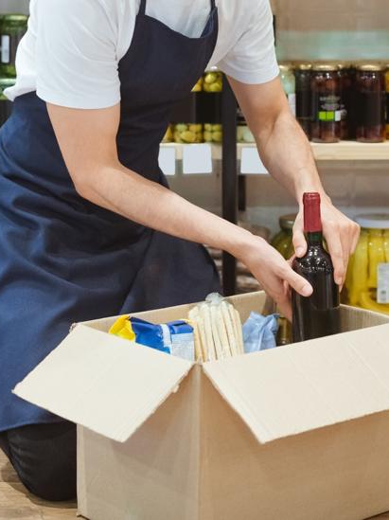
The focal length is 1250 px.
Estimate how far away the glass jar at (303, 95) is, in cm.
328.5
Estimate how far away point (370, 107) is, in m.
3.242
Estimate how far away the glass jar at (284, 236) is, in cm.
337.9
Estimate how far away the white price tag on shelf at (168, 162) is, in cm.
322.9
